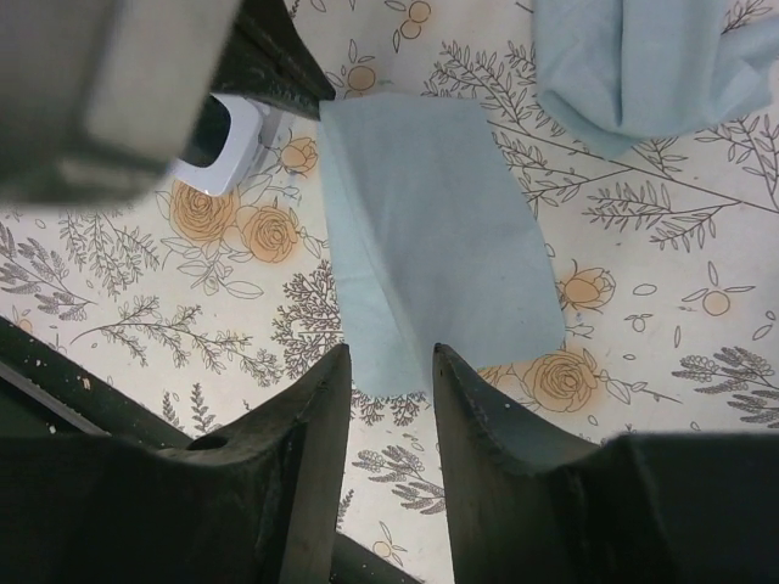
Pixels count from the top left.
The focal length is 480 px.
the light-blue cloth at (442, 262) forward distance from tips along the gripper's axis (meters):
0.057
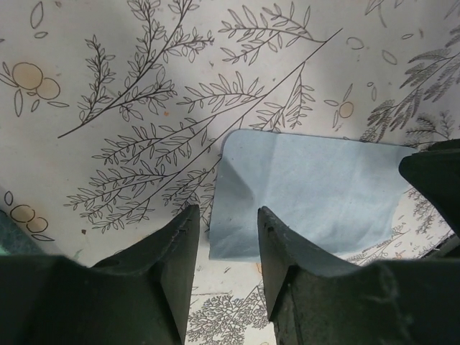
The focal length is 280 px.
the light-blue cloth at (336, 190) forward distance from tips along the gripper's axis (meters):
0.026
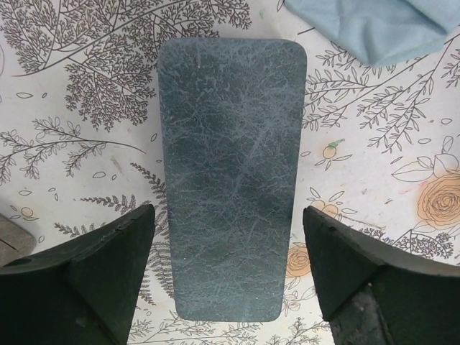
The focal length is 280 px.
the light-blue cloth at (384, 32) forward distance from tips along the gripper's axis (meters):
0.061
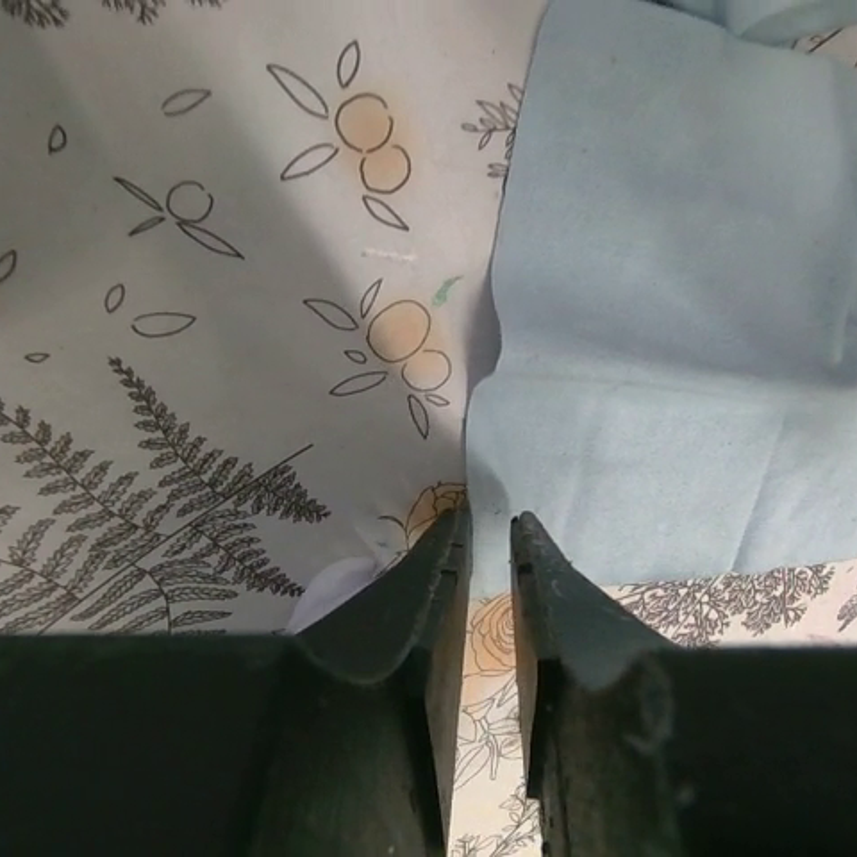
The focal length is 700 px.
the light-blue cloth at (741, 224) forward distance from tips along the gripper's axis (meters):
0.050
